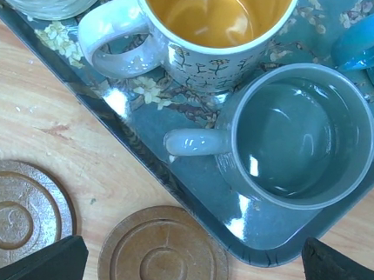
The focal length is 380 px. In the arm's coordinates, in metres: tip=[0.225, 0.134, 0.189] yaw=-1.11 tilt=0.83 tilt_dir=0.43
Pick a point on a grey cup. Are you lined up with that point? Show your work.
Grey cup: at (300, 132)
Spot straight below the gripper: (192, 212)
Offset right in the picture ~ 0.090 m
Offset up in the picture ~ 0.066 m
Picture right, in the arm's axes = (cos(yaw), sin(yaw)) = (cos(-1.11), sin(-1.11)) = (0.445, -0.896)
Picture up, in the arm's axes = (-sin(yaw), cos(yaw)) = (0.896, 0.445)
Move = offset right * picture right + offset up * picture up = 0.090 * (0.445, -0.896) + 0.066 * (0.896, 0.445) = (0.099, -0.051) m
Target = tip + move = (0.225, 0.134) + (0.099, -0.051) = (0.324, 0.083) m
Distance to move = sqrt(0.099**2 + (-0.051)**2) = 0.111 m
Lined up (within 0.02 m)? 0.111 >= 0.02, so no
